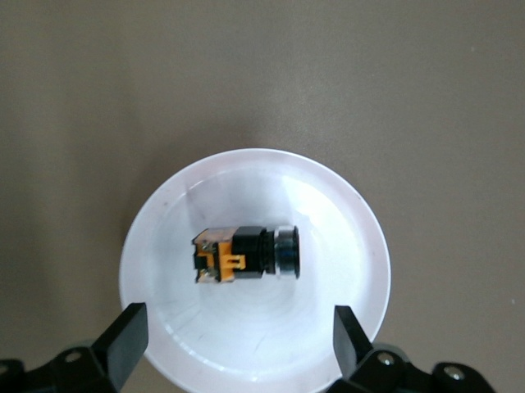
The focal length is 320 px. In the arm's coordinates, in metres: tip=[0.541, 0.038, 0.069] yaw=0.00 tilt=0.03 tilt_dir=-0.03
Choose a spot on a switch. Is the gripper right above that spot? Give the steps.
Switch: at (247, 254)
Where the gripper would land: (245, 284)
Gap right in the picture ~ 0.001 m
Gap up in the picture ~ 0.021 m
Picture right, in the arm's axes = (cos(yaw), sin(yaw)) = (cos(0.00), sin(0.00)) = (1.000, 0.000)
Picture up, in the arm's axes = (-sin(yaw), cos(yaw)) = (0.000, 1.000)
Move = gap right * picture right + gap up * picture up = 0.001 * (1.000, 0.000) + 0.021 * (0.000, 1.000) = (0.001, 0.021) m
Goal = tip + move = (0.541, 0.038) + (0.001, 0.021) = (0.542, 0.059) m
Length of the move = sqrt(0.001**2 + 0.021**2) = 0.021 m
Lined up (within 0.02 m)? 0.021 >= 0.02, so no
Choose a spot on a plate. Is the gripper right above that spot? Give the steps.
Plate: at (344, 213)
Where the gripper would land: (245, 284)
Gap right in the picture ~ 0.070 m
Gap up in the picture ~ 0.040 m
Picture right, in the arm's axes = (cos(yaw), sin(yaw)) = (cos(0.00), sin(0.00)) = (1.000, 0.000)
Picture up, in the arm's axes = (-sin(yaw), cos(yaw)) = (0.000, 1.000)
Move = gap right * picture right + gap up * picture up = 0.070 * (1.000, 0.000) + 0.040 * (0.000, 1.000) = (0.070, 0.040) m
Goal = tip + move = (0.541, 0.038) + (0.070, 0.040) = (0.611, 0.078) m
Length of the move = sqrt(0.070**2 + 0.040**2) = 0.081 m
Lined up (within 0.02 m)? 0.081 >= 0.02, so no
